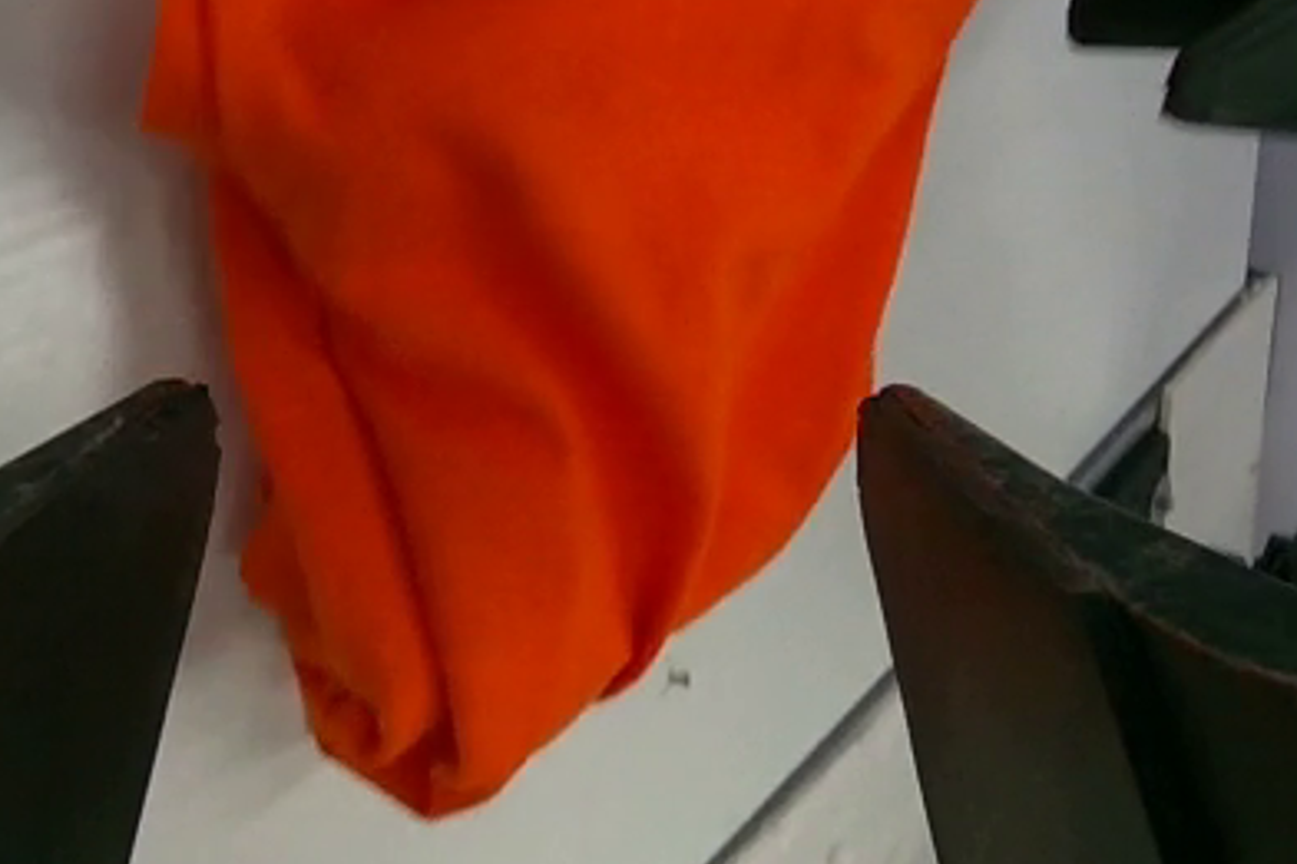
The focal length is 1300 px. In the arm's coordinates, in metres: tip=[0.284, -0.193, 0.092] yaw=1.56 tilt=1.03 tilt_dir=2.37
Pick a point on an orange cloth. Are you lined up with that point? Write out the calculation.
Orange cloth: pixel (554, 48)
Where the gripper would land, going straight down: (141, 284)
Error right in the picture ≈ 0.038 m
Error up in the picture ≈ 0.036 m
Picture right, in the arm's axes = (cos(yaw), sin(yaw)) = (cos(1.56), sin(1.56)) = (0.011, 1.000)
Picture up, in the arm's axes = (-sin(yaw), cos(yaw)) = (-1.000, 0.011)
Move = error right × picture right + error up × picture up = 0.038 × (0.011, 1.000) + 0.036 × (-1.000, 0.011) = (-0.036, 0.038) m
Target = tip + move = (0.284, -0.193) + (-0.036, 0.038) = (0.248, -0.155) m
Distance to move = √((-0.036)² + 0.038²) = 0.052 m
Lined up (within 0.02 m)? 0.052 ≥ 0.02, so no
